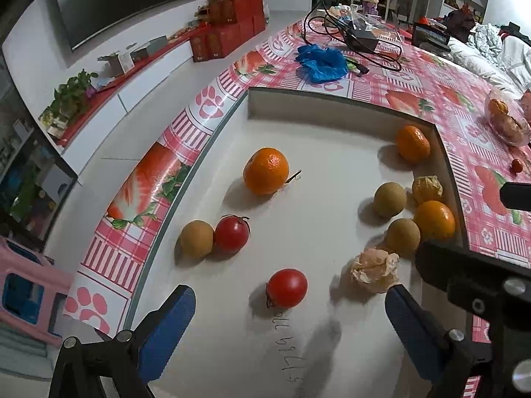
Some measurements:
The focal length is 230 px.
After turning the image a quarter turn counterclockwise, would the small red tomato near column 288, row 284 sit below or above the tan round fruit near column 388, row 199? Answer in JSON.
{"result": "below"}

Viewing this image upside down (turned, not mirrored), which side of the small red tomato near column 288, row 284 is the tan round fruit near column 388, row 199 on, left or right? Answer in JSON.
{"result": "left"}

